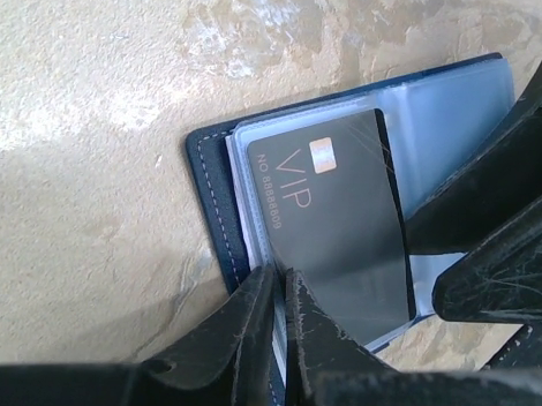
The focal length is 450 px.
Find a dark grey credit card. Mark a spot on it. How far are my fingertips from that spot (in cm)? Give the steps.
Where the fingertips would meet: at (277, 280), depth ≈ 14.8 cm
Dark grey credit card: at (326, 190), depth ≈ 15.5 cm
Forward = object depth - fingertip depth = 15.5 - 14.8 = 0.7 cm
Right of the fingertips ≈ 1.6 cm
Down from the fingertips ≈ -2.9 cm
Straight-line distance = √(forward² + right² + down²) = √(0.7² + 1.6² + (-2.9)²) = 3.4 cm
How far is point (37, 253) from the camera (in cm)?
11.5
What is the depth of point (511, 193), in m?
0.17
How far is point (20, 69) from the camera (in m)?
0.11
